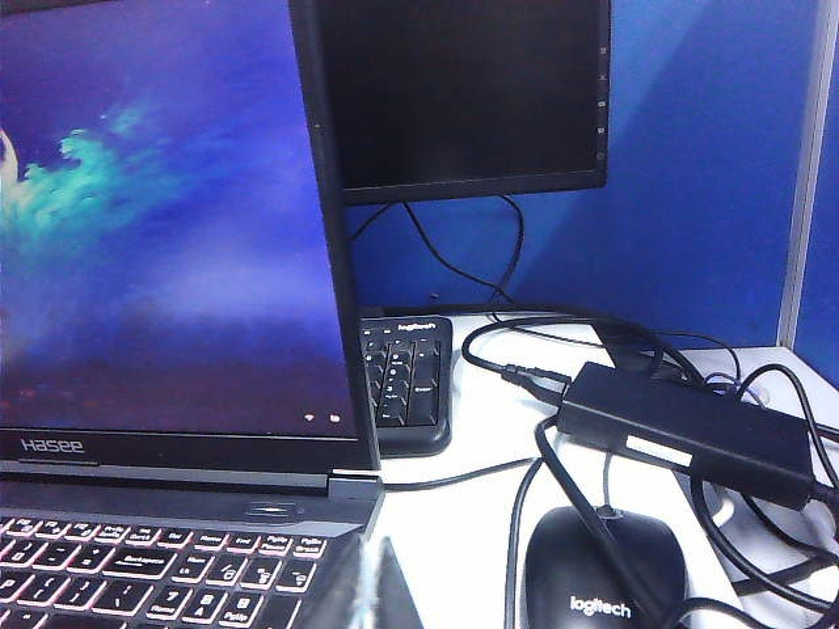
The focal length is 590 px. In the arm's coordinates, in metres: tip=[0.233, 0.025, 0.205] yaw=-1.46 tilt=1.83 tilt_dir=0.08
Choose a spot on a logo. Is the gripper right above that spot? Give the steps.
Logo: at (593, 606)
Spot straight below the gripper: below the picture
Gap right in the picture: about 0.056 m
Gap up in the picture: about 0.089 m
Picture right, in the arm's axes = (cos(yaw), sin(yaw)) = (cos(-1.46), sin(-1.46)) = (0.111, -0.994)
Picture up, in the arm's axes = (-sin(yaw), cos(yaw)) = (0.994, 0.111)
Move = gap right * picture right + gap up * picture up = 0.056 * (0.111, -0.994) + 0.089 * (0.994, 0.111) = (0.095, -0.046) m
Target = tip + move = (0.233, 0.025) + (0.095, -0.046) = (0.328, -0.021) m
Length of the move = sqrt(0.095^2 + (-0.046)^2) = 0.106 m
Lined up (within 0.02 m)? 0.106 >= 0.02, so no
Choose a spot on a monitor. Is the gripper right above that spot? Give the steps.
Monitor: at (462, 97)
Spot straight below the gripper: below the picture
Gap right in the picture: about 0.034 m
Gap up in the picture: about 0.329 m
Picture right, in the arm's axes = (cos(yaw), sin(yaw)) = (cos(-1.46), sin(-1.46)) = (0.111, -0.994)
Picture up, in the arm's axes = (-sin(yaw), cos(yaw)) = (0.994, 0.111)
Move = gap right * picture right + gap up * picture up = 0.034 * (0.111, -0.994) + 0.329 * (0.994, 0.111) = (0.331, 0.003) m
Target = tip + move = (0.233, 0.025) + (0.331, 0.003) = (0.564, 0.028) m
Length of the move = sqrt(0.331^2 + 0.003^2) = 0.331 m
Lined up (within 0.02 m)? 0.331 >= 0.02, so no
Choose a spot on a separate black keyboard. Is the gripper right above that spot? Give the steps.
Separate black keyboard: at (407, 350)
Spot straight below the gripper: below the picture
Gap right in the picture: about -0.018 m
Gap up in the picture: about 0.327 m
Picture right, in the arm's axes = (cos(yaw), sin(yaw)) = (cos(-1.46), sin(-1.46)) = (0.111, -0.994)
Picture up, in the arm's axes = (-sin(yaw), cos(yaw)) = (0.994, 0.111)
Move = gap right * picture right + gap up * picture up = -0.018 * (0.111, -0.994) + 0.327 * (0.994, 0.111) = (0.323, 0.054) m
Target = tip + move = (0.233, 0.025) + (0.323, 0.054) = (0.556, 0.079) m
Length of the move = sqrt(0.323^2 + 0.054^2) = 0.327 m
Lined up (within 0.02 m)? 0.327 >= 0.02, so no
